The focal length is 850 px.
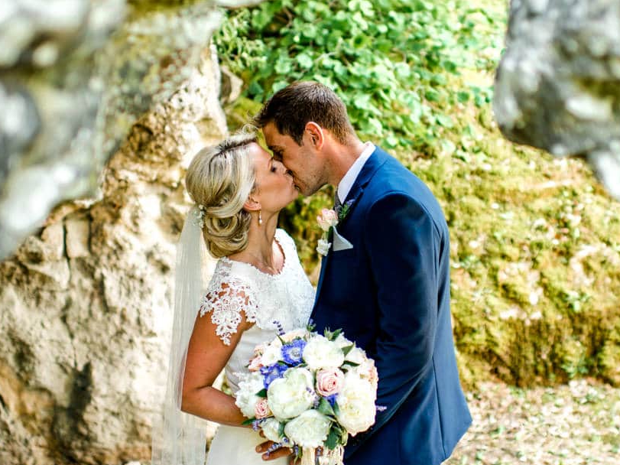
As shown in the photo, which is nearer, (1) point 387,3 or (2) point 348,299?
(2) point 348,299

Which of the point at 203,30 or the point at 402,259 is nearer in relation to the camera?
the point at 203,30

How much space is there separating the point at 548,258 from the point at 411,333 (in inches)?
145

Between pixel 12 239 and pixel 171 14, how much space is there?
0.74 metres

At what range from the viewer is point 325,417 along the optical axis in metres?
3.52

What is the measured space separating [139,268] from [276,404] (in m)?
2.79

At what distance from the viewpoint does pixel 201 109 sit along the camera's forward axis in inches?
232

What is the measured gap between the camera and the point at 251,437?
407 centimetres

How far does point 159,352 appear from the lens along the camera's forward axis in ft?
19.9

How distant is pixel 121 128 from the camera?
2.39 meters

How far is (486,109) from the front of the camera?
715 cm

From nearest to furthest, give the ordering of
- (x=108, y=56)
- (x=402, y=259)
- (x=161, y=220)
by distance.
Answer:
1. (x=108, y=56)
2. (x=402, y=259)
3. (x=161, y=220)

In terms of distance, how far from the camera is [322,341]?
3529mm

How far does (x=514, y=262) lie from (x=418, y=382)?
3363 millimetres

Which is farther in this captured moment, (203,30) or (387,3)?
(387,3)

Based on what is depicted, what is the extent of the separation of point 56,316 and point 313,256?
1.90m

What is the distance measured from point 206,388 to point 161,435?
863 mm

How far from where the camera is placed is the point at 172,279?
6.09m

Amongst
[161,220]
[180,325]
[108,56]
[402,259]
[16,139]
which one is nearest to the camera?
[16,139]

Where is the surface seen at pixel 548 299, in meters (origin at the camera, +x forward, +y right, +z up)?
(6.84, 1.95, -0.55)

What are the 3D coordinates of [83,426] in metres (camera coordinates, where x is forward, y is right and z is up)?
(6.11, -1.56, -1.34)

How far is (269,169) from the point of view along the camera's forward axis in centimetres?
420

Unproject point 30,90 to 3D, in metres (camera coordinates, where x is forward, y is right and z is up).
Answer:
(1.88, -0.61, 0.31)
